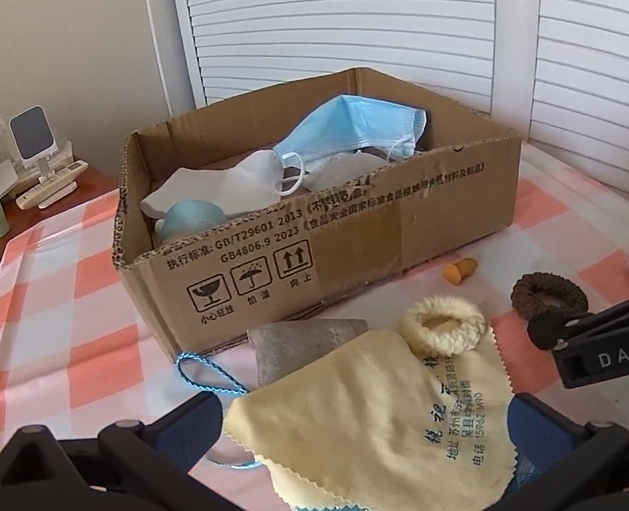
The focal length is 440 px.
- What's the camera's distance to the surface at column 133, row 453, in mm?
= 79
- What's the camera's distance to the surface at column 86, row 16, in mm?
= 753
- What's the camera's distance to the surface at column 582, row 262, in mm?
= 262
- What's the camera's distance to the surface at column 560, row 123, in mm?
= 421
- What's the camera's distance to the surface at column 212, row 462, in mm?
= 196
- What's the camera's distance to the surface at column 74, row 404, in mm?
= 234
